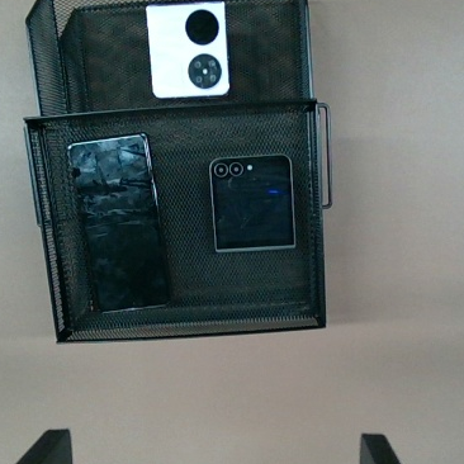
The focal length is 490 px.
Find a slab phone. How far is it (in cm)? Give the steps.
Position in the image: (118, 222)
Opposite edges: (106, 139), (132, 307)
Apparent span = sqrt((132 - 106)**2 + (307 - 139)**2) = 170 px
Real span ~ 15.3 cm
Depth = focal length * real span / apparent span = 490 * 15.3 / 170 = 44.1 cm
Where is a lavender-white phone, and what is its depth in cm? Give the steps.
Position in the image: (190, 50)
Opposite edges: (150, 52), (228, 48)
Apparent span = sqrt((228 - 150)**2 + (52 - 48)**2) = 78 px
Real span ~ 7.6 cm
Depth = focal length * real span / apparent span = 490 * 7.6 / 78 = 47.7 cm
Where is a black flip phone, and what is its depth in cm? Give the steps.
Position in the image: (251, 202)
Opposite edges: (250, 157), (255, 250)
Apparent span = sqrt((255 - 250)**2 + (250 - 157)**2) = 93 px
Real span ~ 8.0 cm
Depth = focal length * real span / apparent span = 490 * 8.0 / 93 = 42.2 cm
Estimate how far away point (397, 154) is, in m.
0.560
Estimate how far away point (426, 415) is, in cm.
62.0
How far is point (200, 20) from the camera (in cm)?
46.3
